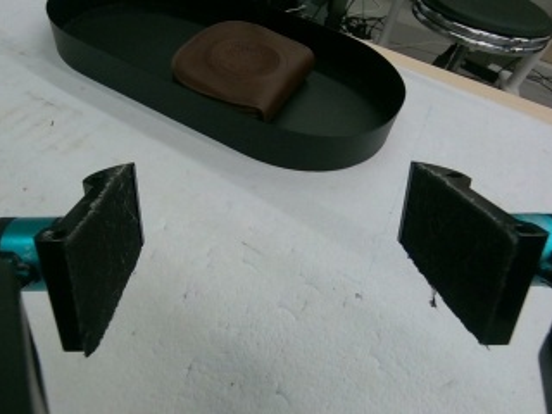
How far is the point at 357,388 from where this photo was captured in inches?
6.37

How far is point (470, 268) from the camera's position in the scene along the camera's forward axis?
87 millimetres

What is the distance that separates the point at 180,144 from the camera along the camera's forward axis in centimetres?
24.1

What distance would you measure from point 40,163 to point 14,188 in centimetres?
2.3

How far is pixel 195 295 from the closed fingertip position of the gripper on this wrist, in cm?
8.0

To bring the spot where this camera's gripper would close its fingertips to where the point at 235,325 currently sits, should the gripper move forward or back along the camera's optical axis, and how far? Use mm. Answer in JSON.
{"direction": "forward", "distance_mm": 56}

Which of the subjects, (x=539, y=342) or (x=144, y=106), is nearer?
(x=539, y=342)

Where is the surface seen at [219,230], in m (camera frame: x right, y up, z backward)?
(-0.031, -0.013, -0.202)

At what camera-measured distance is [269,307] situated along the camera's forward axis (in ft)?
0.58

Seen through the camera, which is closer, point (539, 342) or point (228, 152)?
point (539, 342)

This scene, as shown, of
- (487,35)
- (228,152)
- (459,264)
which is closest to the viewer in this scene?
(459,264)

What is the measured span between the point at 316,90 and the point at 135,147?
0.16m

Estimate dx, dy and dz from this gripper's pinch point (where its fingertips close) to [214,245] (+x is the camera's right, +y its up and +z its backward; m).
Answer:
(-0.031, -0.014, -0.082)

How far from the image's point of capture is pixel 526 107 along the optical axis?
14.43 inches

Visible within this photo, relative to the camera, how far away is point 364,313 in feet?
0.61

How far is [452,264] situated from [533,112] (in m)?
0.34

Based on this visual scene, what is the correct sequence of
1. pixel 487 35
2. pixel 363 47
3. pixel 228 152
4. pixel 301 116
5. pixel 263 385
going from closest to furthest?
pixel 263 385, pixel 228 152, pixel 301 116, pixel 363 47, pixel 487 35

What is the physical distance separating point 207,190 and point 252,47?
12.9 cm

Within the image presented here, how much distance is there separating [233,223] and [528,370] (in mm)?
156

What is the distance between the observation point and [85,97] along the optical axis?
25.5 centimetres

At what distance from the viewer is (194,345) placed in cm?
15.9

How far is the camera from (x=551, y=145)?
320mm

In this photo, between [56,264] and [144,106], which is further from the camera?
[144,106]

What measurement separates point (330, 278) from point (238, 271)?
47mm

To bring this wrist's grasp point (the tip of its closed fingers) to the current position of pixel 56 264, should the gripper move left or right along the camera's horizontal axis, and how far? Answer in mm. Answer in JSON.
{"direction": "left", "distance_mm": 40}

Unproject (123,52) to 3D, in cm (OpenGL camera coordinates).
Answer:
(-12.7, 12.9, -30.1)

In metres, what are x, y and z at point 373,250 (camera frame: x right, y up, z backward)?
(0.053, -0.024, -0.213)
